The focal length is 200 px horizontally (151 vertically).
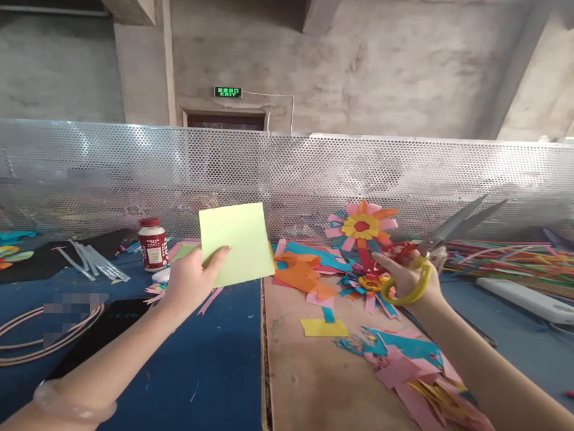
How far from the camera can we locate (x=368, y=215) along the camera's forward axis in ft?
1.15

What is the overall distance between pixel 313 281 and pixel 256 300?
0.506ft

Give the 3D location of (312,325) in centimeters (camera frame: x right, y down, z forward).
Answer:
(4.1, 25.0, 35.9)

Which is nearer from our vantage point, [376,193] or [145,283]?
[145,283]

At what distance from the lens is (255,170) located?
663 millimetres

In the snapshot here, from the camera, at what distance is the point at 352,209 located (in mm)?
359

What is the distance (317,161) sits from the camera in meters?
0.66

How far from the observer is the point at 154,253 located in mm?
436

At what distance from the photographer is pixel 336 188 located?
2.311 ft

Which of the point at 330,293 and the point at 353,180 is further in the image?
the point at 353,180

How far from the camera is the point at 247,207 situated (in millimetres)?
289

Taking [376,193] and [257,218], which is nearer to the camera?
[257,218]

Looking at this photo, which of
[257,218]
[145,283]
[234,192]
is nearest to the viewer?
[257,218]

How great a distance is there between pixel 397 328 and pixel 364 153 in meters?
0.60

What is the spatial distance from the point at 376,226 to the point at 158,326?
0.35 metres

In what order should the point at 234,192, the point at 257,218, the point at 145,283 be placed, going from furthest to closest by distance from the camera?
the point at 234,192 > the point at 145,283 > the point at 257,218

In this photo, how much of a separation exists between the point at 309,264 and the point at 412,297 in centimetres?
25.0

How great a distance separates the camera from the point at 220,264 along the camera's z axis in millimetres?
266

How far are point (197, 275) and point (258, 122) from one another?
275.0cm

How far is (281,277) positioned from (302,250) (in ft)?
0.61

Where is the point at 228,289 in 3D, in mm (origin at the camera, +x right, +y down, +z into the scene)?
(-128, 214, 426)

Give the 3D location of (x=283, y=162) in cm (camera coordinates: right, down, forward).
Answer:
(-1.2, -22.9, 65.4)

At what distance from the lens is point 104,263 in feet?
1.52
